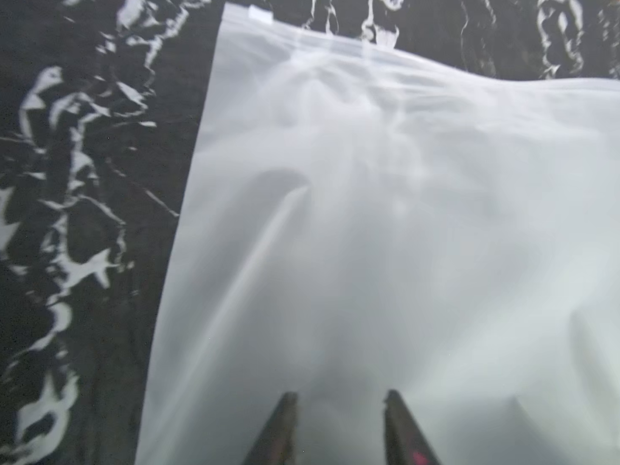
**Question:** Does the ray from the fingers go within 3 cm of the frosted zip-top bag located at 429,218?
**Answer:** Nope

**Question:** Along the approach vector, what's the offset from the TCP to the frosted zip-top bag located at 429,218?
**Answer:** About 6.7 cm

